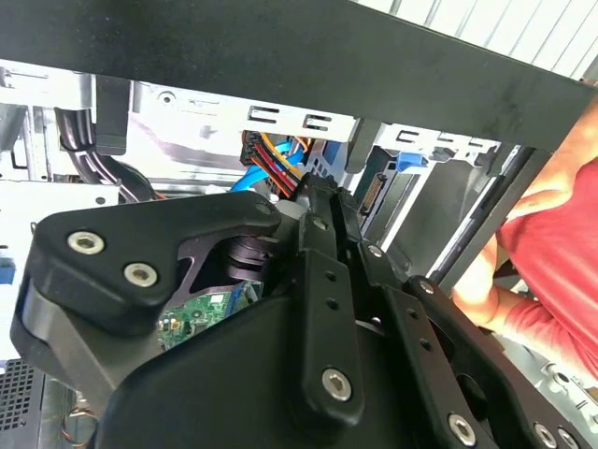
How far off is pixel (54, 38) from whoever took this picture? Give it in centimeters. 9.4 cm
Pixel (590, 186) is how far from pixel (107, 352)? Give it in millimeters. 722 mm
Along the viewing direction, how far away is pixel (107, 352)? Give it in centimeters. 6.4 cm
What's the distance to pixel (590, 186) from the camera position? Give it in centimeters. 58.0 cm
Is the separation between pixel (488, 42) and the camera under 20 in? yes
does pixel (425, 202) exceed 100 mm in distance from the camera yes
